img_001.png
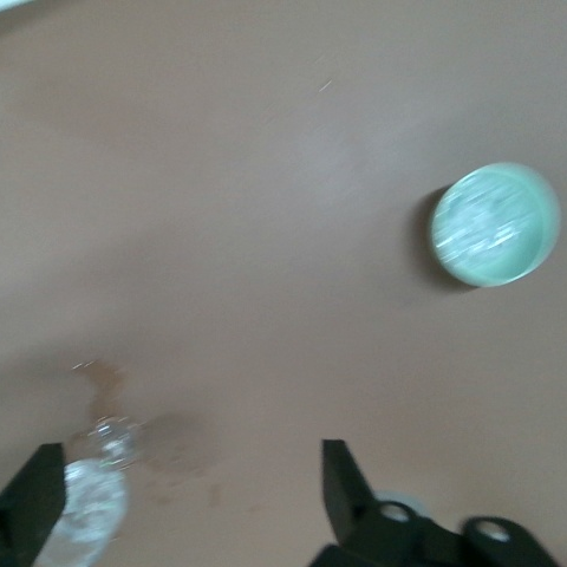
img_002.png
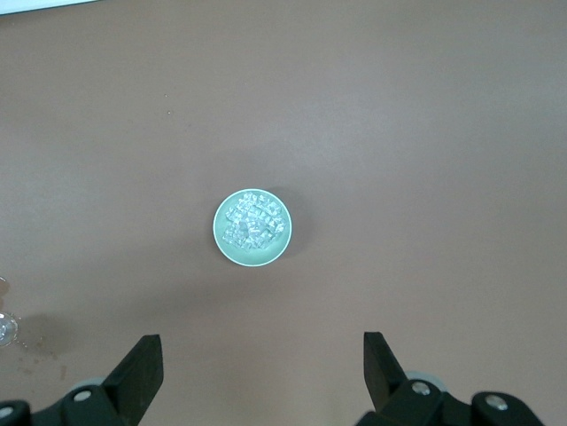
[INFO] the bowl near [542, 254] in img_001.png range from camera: 20.6 in
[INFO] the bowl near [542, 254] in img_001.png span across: 5.3 in
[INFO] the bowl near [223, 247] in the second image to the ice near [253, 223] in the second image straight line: 2.6 in
